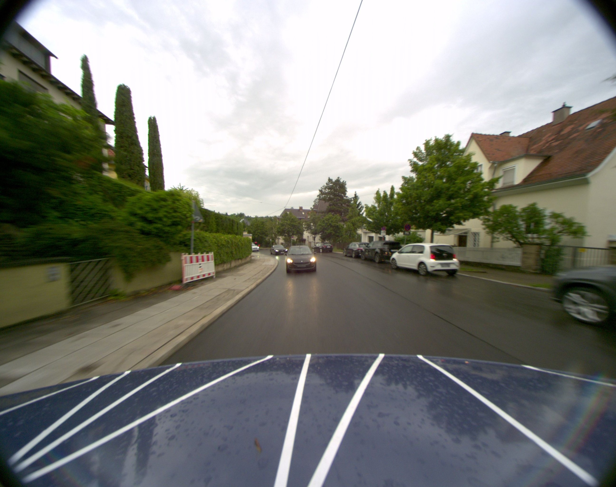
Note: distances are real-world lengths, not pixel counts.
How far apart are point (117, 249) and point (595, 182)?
20.4 metres

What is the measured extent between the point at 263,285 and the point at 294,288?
4.63 feet

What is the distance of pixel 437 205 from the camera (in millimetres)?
11676

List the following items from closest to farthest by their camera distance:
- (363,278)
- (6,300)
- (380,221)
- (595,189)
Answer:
(6,300), (363,278), (595,189), (380,221)

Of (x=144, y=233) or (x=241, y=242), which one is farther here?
(x=241, y=242)

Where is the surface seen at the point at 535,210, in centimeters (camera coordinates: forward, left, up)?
(1118, -1169, 185)

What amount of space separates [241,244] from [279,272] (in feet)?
12.4

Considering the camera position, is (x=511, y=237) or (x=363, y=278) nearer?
(x=363, y=278)

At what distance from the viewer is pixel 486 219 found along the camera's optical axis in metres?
13.2

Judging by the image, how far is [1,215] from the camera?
331 centimetres

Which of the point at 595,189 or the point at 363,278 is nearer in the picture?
the point at 363,278

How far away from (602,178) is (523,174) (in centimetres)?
348

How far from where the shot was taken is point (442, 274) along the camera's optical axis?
935 cm

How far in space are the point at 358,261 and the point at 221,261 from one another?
424 inches

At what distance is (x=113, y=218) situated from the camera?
717 cm

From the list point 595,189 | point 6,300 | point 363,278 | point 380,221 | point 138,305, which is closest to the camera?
point 6,300

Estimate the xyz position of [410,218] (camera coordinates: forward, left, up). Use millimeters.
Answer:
(14729, -6917, 1840)

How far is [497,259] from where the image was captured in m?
13.2

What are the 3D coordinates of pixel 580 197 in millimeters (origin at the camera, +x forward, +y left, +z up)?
(11347, -14240, 2516)

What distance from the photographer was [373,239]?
99.0 feet

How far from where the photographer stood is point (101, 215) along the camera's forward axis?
7012 millimetres

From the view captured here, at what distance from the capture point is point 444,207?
38.0 ft

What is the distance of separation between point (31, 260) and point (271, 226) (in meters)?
49.4
